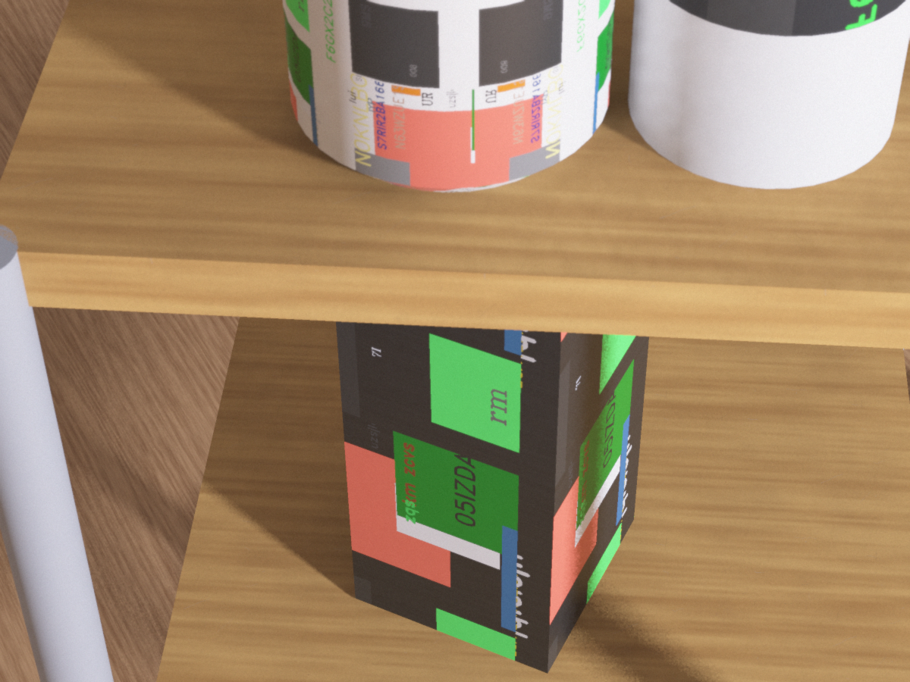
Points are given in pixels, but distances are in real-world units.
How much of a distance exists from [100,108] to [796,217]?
6.25 inches

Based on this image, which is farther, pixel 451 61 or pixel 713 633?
pixel 713 633

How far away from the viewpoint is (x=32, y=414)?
1.443 ft

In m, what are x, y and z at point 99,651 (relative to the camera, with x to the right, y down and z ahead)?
(-0.091, 0.080, 0.507)

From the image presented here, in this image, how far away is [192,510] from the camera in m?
1.006

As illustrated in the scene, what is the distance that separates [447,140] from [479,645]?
10.26 inches

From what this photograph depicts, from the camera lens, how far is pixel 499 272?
408 millimetres

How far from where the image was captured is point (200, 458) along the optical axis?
103.1 centimetres

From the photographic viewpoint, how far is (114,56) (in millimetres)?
463

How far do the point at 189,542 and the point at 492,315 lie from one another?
0.276 metres

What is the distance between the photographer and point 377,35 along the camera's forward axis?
15.51 inches

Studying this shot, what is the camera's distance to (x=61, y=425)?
1.049 m

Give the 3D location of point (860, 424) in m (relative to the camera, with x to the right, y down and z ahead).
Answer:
(0.144, 0.030, 0.699)

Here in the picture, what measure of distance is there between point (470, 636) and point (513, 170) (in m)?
0.247

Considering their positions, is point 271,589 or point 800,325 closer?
point 800,325

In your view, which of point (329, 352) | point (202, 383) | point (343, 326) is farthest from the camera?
point (202, 383)

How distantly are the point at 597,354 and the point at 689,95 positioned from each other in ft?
0.494

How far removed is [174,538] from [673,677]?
16.78 inches

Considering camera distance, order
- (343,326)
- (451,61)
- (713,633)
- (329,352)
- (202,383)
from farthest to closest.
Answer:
(202,383) > (329,352) > (713,633) > (343,326) > (451,61)

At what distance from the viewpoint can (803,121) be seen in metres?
0.414

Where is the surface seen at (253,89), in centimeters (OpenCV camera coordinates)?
(-4.6, -5.8, 45.4)

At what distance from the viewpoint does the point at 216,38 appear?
18.43 inches

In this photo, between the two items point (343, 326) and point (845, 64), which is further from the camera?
point (343, 326)
